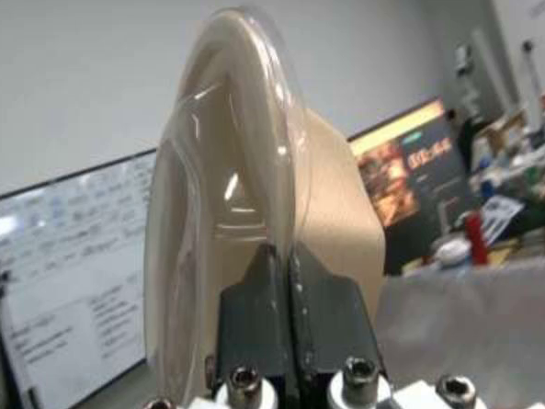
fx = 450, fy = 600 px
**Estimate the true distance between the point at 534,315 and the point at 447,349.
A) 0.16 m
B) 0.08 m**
B

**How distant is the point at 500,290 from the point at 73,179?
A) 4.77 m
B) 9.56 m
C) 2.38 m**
C

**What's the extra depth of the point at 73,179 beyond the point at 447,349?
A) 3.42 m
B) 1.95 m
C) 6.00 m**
B

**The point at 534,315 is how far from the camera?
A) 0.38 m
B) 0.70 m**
A

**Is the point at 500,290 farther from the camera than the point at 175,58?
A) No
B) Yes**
A

